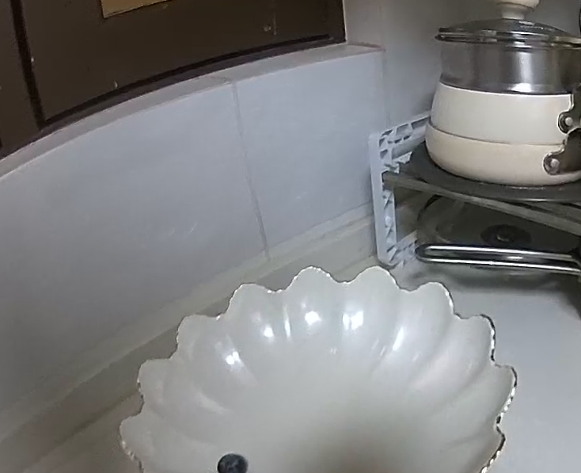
[request] Which one is closer up, point column 299, row 153 or point column 112, row 268?
Options: point column 299, row 153 | point column 112, row 268
[reply] point column 112, row 268
[request] Which one is closer up, point column 114, row 179 or point column 208, row 63?
Options: point column 208, row 63 | point column 114, row 179
[reply] point column 114, row 179
[request] Estimate the distance from the camera to point column 507, row 268.
Options: 61.6 cm | 41.0 cm | 92.5 cm | 138.9 cm
[reply] 41.0 cm
